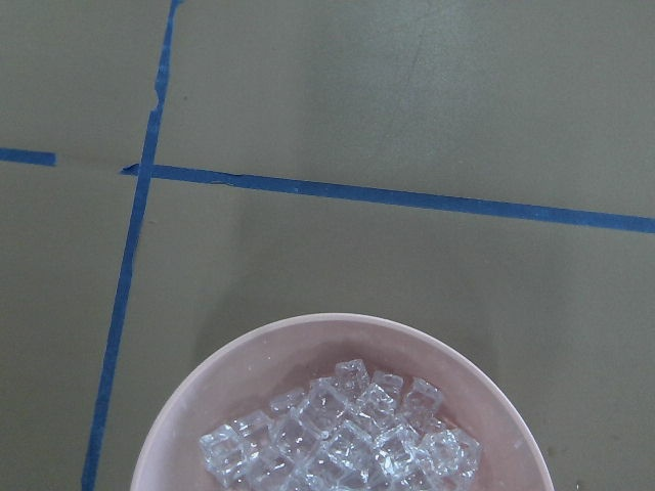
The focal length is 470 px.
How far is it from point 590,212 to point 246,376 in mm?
251

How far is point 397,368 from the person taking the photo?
0.947ft

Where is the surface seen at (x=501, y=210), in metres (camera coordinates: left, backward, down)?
(-0.119, -0.326, -0.023)

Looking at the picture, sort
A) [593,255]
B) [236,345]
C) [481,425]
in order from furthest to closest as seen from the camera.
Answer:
[593,255], [481,425], [236,345]

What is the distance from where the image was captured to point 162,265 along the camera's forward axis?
0.34 m

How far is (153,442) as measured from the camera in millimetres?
230

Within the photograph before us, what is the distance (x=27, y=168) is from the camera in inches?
14.16

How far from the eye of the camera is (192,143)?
1.149 feet

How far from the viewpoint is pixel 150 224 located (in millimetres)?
346

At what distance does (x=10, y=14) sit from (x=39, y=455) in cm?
34.1

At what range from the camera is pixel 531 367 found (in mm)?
313

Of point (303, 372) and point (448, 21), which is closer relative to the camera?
point (303, 372)

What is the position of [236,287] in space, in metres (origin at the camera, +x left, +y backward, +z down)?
(0.065, -0.335, 0.031)

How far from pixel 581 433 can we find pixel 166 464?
0.840 feet

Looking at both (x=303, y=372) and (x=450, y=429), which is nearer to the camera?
(x=450, y=429)

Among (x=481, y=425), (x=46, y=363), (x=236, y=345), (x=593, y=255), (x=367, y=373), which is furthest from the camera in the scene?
(x=46, y=363)

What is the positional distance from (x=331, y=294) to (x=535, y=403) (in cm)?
15.2

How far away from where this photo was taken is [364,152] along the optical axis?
13.33 inches

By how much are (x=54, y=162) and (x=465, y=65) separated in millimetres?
313

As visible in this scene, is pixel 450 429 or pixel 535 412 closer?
pixel 450 429

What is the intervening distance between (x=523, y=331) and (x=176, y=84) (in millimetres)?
306

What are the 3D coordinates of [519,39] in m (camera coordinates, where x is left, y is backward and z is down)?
(-0.137, -0.339, -0.147)

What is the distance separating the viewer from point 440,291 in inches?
12.73
